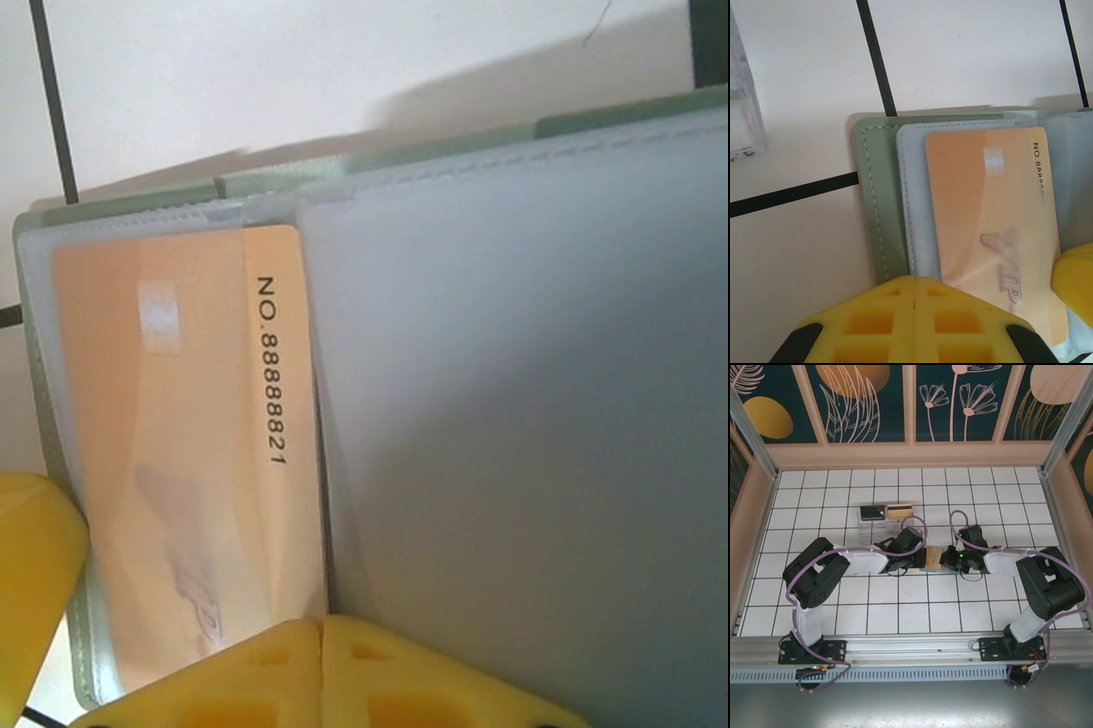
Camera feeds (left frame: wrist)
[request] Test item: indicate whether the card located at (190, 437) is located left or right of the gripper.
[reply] Left
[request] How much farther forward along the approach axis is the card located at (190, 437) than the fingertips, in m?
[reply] 0.022 m
